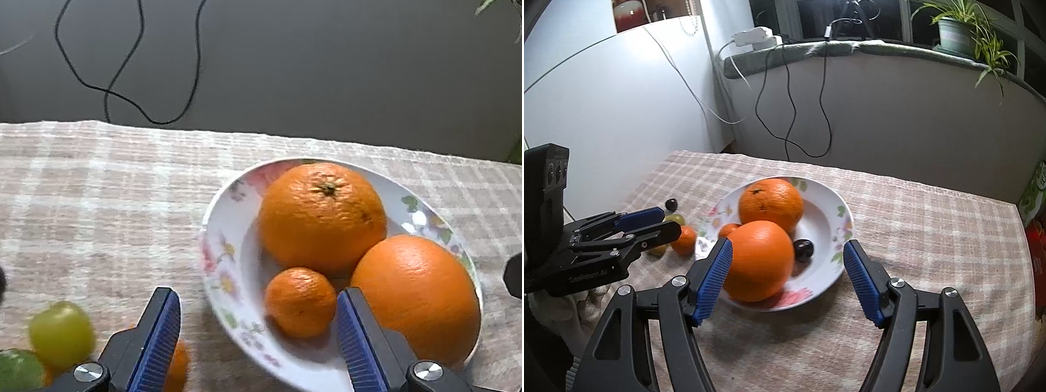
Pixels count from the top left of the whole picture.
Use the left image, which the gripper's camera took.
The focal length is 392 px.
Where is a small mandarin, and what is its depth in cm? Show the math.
Location: (299, 303)
Endpoints: (296, 340), (303, 267)
Apparent span = sqrt((303 - 296)**2 + (340 - 267)**2) = 73 px
Real span ~ 3.7 cm
Distance = focal length * real span / apparent span = 392 * 3.7 / 73 = 19.9 cm
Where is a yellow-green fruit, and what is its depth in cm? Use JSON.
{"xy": [61, 331], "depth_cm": 15.8}
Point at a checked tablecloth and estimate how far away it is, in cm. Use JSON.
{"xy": [12, 206], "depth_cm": 22.7}
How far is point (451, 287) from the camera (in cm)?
15.5
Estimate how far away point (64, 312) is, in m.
0.165
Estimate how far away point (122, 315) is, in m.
0.195
